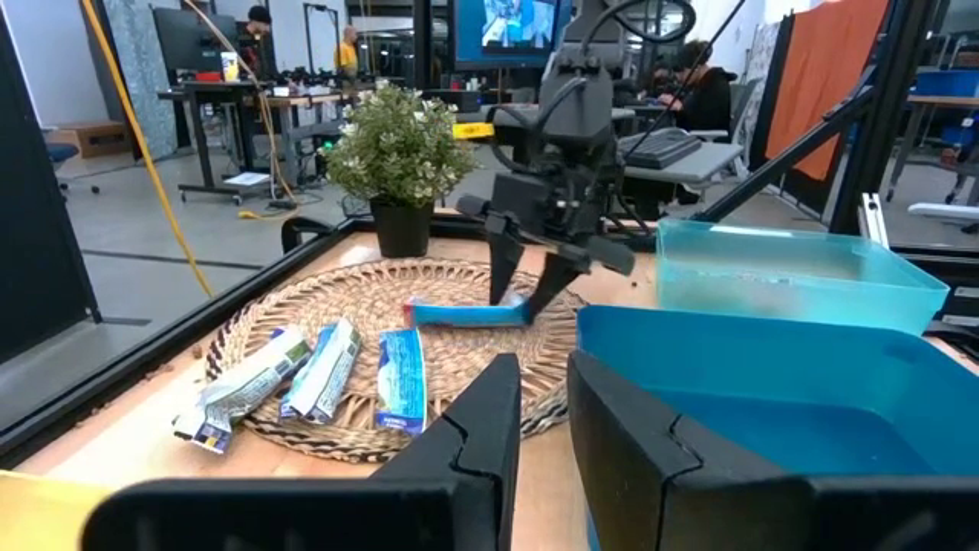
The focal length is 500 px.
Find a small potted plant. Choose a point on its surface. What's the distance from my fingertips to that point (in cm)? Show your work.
Where the fingertips would meet: at (539, 367), depth ~ 11.0 cm
Small potted plant: at (400, 159), depth ~ 58.9 cm
Ahead = object depth - fingertip depth = 58.9 - 11.0 = 47.9 cm
Right of the fingertips ~ -12.2 cm
Down from the fingertips ~ -16.3 cm
Total distance = sqrt(ahead**2 + right**2 + down**2) = sqrt(47.9**2 + (-12.2)**2 + (-16.3)**2) = 52.0 cm
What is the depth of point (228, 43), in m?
3.500
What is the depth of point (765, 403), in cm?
38.8
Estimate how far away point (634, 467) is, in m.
0.068
